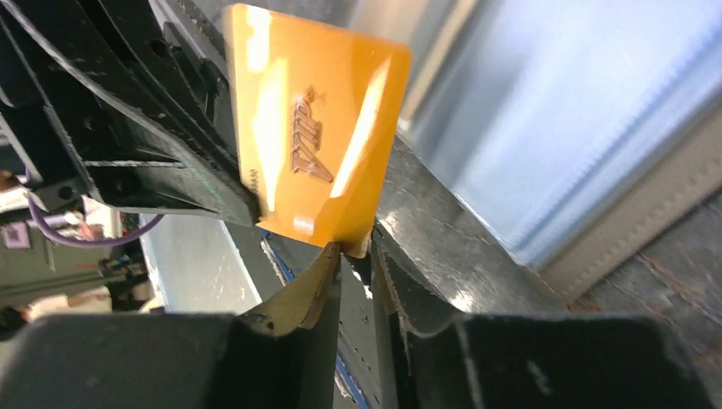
- Figure out whether the orange-gold card marked VIP @ (x=314, y=136) lies left or right of the hand.
- Left
- Estimate the camera's range to the orange-gold card marked VIP @ (x=314, y=136).
- 11.8 centimeters
